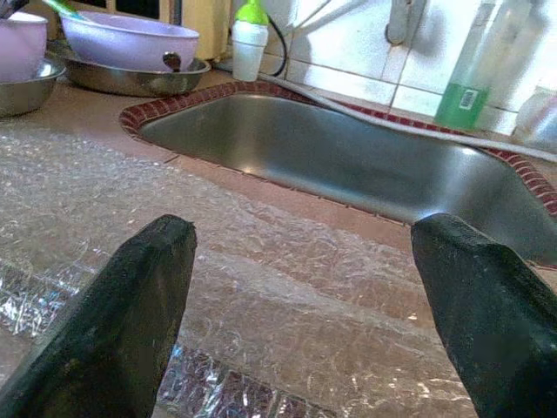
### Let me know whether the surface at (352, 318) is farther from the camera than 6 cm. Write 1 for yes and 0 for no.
1

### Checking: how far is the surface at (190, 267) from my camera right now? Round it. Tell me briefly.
9 cm or so.

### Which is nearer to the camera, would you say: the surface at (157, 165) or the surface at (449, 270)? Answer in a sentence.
The surface at (449, 270) is closer to the camera.

